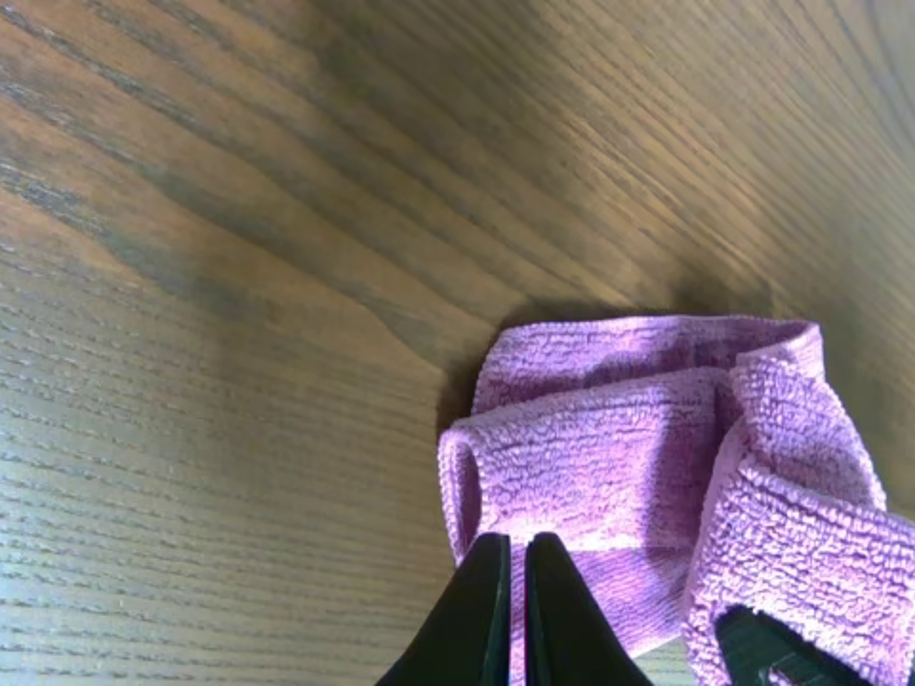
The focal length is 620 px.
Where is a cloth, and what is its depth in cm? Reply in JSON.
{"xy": [654, 441], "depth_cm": 18.1}
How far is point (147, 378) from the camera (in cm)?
14.6
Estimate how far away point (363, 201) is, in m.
0.169
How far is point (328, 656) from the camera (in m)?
0.179
